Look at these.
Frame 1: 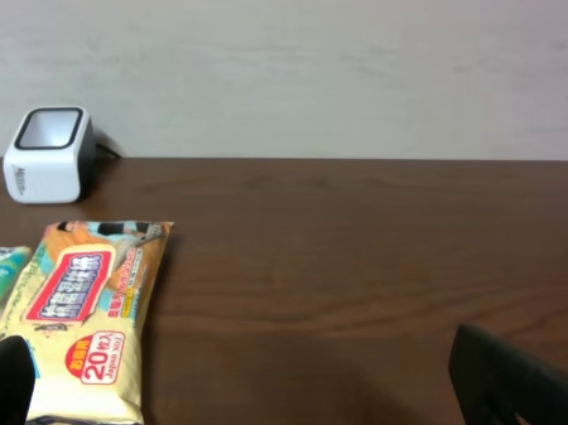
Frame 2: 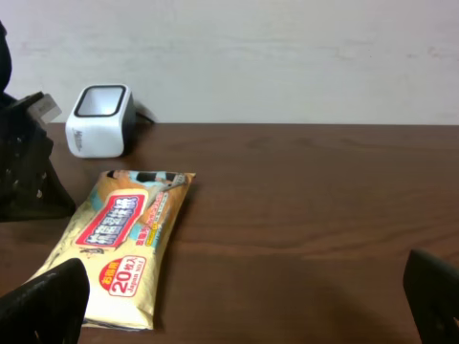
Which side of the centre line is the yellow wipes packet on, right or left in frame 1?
Left.
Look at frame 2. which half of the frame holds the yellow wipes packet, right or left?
Left.
